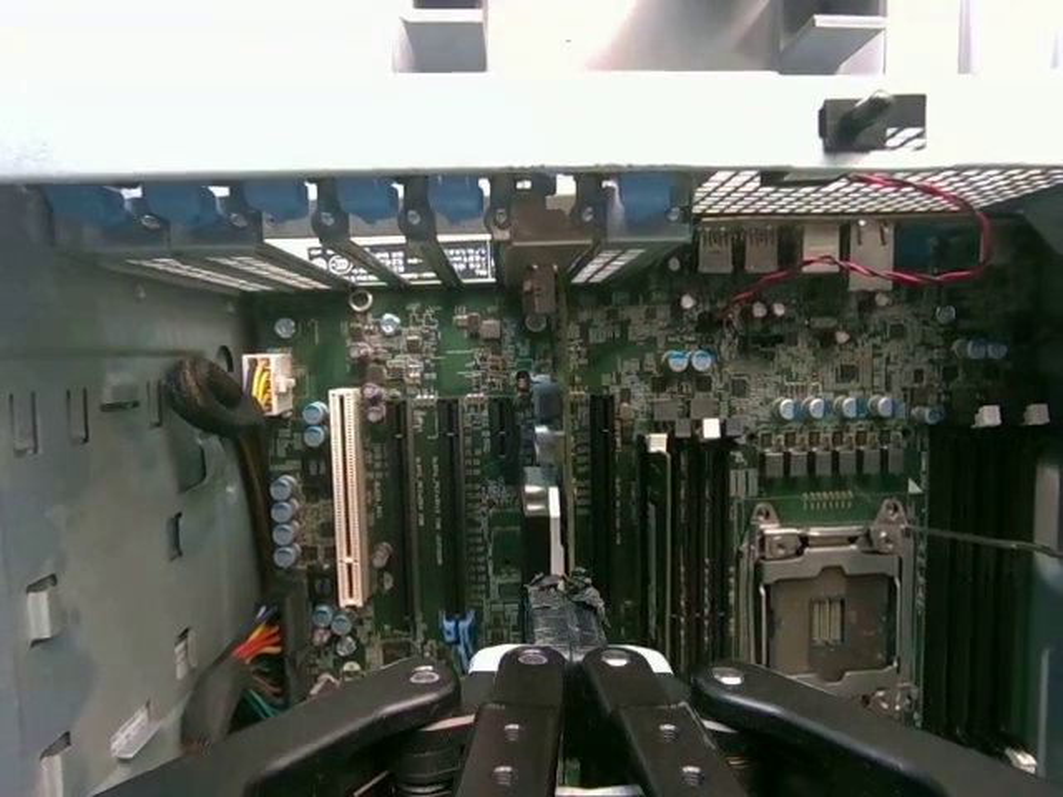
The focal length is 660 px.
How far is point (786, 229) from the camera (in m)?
0.246
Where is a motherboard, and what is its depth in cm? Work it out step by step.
Pixel: (695, 440)
Edges: (270, 444), (928, 479)
Apparent span = √((928 − 270)² + (479 − 444)²) = 659 px
Actual span ≈ 27.4 cm
Distance from the camera = focal length × actual span / apparent span = 660 × 27.4 / 659 = 27.4 cm
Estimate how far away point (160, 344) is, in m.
0.200
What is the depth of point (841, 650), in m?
0.277
